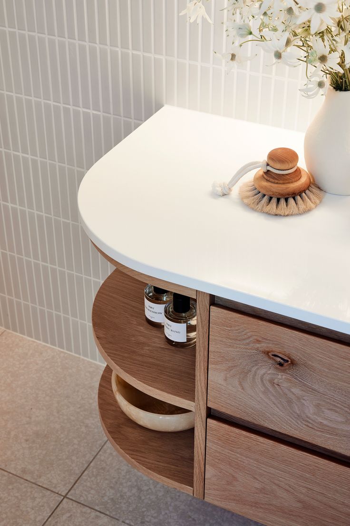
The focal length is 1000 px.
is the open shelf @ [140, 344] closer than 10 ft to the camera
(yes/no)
yes
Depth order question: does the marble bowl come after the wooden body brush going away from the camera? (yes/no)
yes
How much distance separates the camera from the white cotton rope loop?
approximately 4.8 ft
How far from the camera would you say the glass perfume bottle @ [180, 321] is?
approximately 5.0 ft
